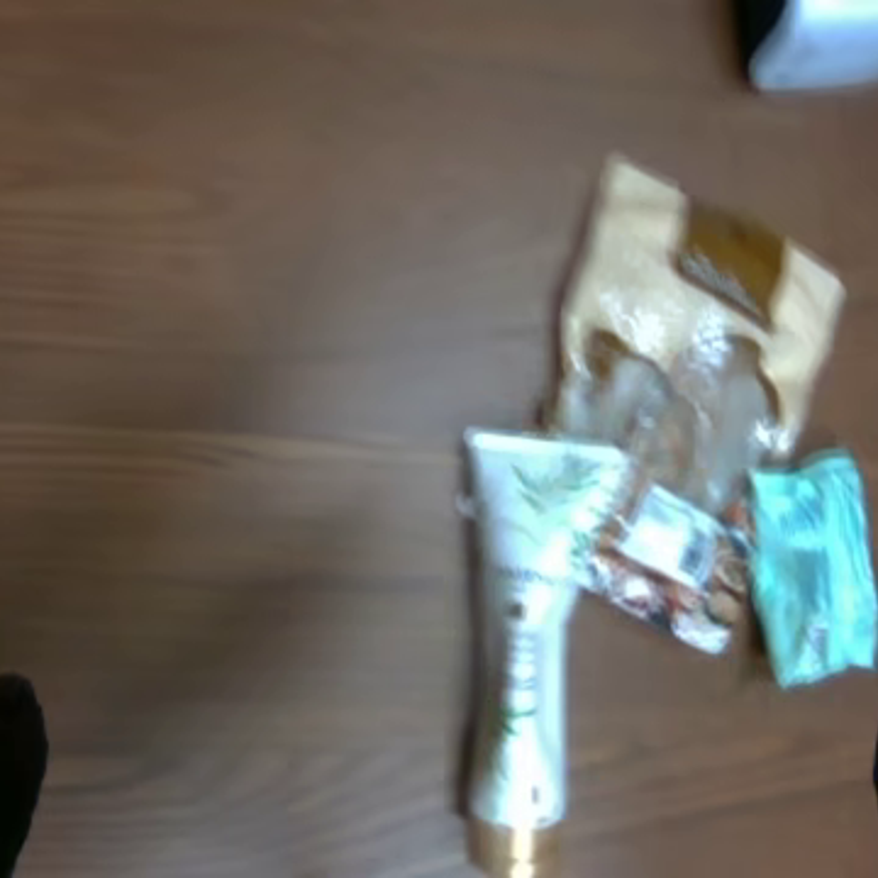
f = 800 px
With the green packet as the goal, is the required motion of the tube to the left or to the right in the image?

right

Is the green packet too wide to fit between gripper fingers opened all the way to 1 in? Return a boolean.

true

